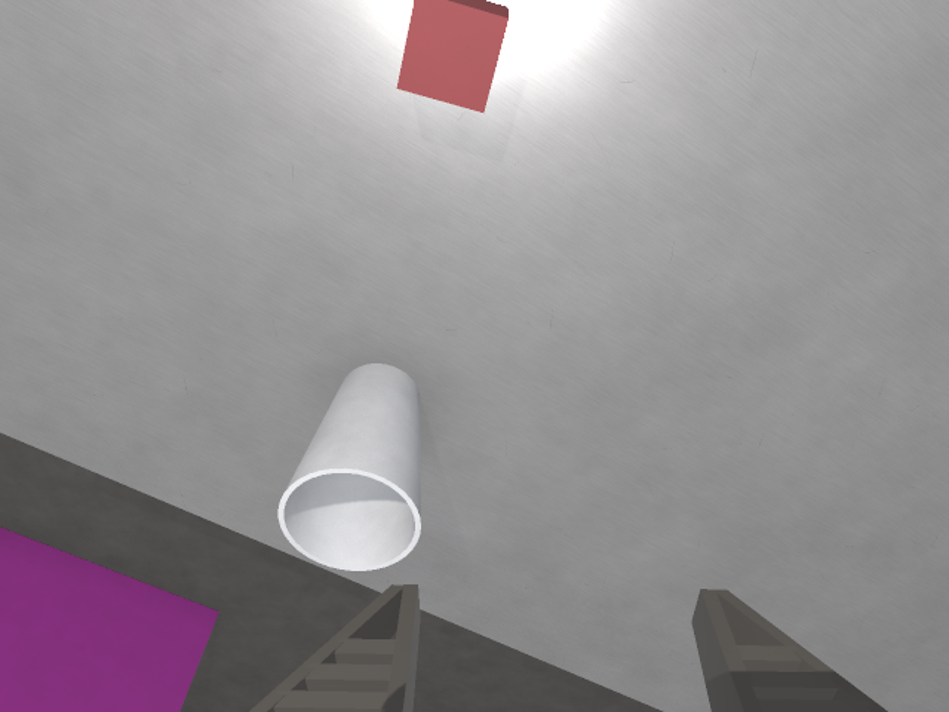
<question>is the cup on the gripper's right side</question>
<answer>no</answer>
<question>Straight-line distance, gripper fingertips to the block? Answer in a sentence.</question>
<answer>Distance from the claw tips to the block is estimated at 10.7 inches.</answer>
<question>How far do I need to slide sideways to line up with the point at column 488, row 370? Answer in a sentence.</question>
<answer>The lateral move that lines the hand up with the point at column 488, row 370 is 0.3 inches to the left.</answer>
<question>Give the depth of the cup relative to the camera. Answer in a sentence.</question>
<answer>The cup is at a depth of 16.6 inches.</answer>
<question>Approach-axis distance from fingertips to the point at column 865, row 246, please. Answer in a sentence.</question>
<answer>The approach depth from the fingertips to the point at column 865, row 246 is about 12.1 inches.</answer>
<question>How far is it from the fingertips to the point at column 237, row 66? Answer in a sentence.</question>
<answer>Measured at the fingertips, my distance to the point at column 237, row 66 is 13.4 inches.</answer>
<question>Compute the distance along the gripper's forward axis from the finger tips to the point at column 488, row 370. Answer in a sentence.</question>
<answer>Along the tool axis, the point at column 488, row 370 sits beyond the tool tip by 12.0 inches.</answer>
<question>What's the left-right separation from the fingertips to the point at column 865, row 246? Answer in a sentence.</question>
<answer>Measured left/right from the fingertips, the point at column 865, row 246 sits 8.0 inches to the right.</answer>
